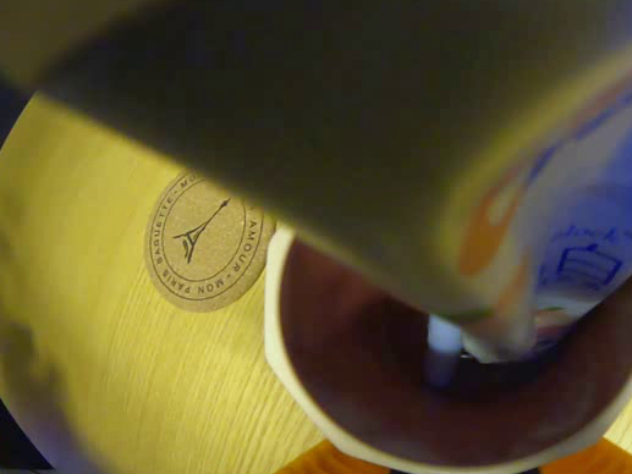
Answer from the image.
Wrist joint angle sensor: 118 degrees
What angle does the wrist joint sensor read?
118 degrees

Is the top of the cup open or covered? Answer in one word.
Open

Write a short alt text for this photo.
A wrist camera looks down into a cup on a round wooden table, next to a cork coaster with an Eiffel Tower design.

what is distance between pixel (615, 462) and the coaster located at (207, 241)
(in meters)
Somewhere around 0.212 meters.

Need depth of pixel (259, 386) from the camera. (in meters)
Maybe 0.183 meters.

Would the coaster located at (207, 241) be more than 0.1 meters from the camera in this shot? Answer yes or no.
Yes.

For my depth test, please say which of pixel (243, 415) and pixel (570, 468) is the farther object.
Pixel (243, 415), it's more distant.

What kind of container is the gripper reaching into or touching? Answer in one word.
Cup

